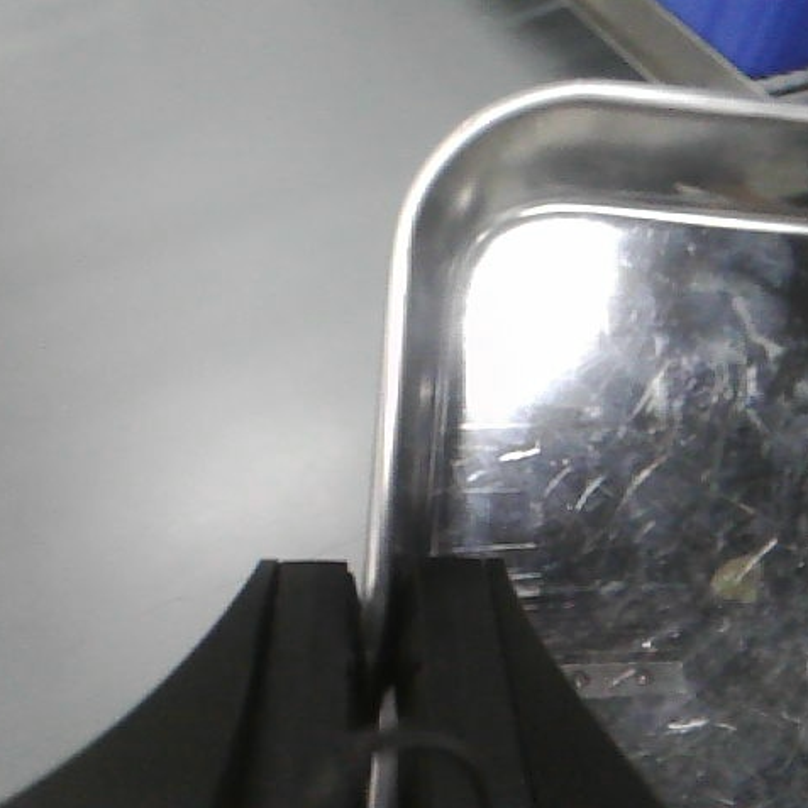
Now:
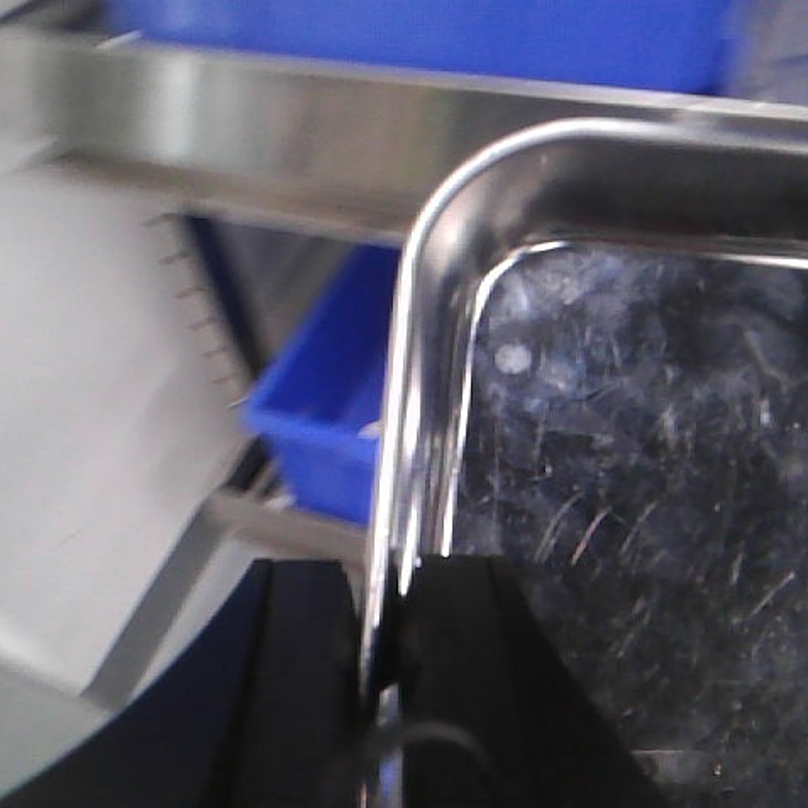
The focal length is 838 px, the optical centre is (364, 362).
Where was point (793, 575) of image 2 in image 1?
[775, 541]
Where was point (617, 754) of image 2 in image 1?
on the gripper
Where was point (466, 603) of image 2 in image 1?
on the gripper
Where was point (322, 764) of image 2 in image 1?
on the gripper
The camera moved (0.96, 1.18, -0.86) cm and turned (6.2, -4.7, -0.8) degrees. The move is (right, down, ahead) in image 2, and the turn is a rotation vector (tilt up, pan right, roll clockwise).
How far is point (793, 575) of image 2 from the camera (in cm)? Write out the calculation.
Same point in image 1: (775, 541)
Lens distortion: small
With the camera's turn undone = (775, 541) rotated by (-6.2, 4.7, 0.8) degrees = (875, 656)
Parallax in x = 875 − 793 = 82 px
Pixels from centre = 875 − 364 = 511 px
Depth = (focal length × move right − pixels from centre × move ahead) / parallax = (838 × 0.96 − 511 × (-0.86)) / 82 = (804.48 − (-439.46)) / 82 = 1243.94 / 82 = 15.2 cm
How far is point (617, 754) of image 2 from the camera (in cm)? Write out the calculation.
Same point in image 1: it moves with the camera, so can't triangulate
Estimated depth ≈ 7.1 cm
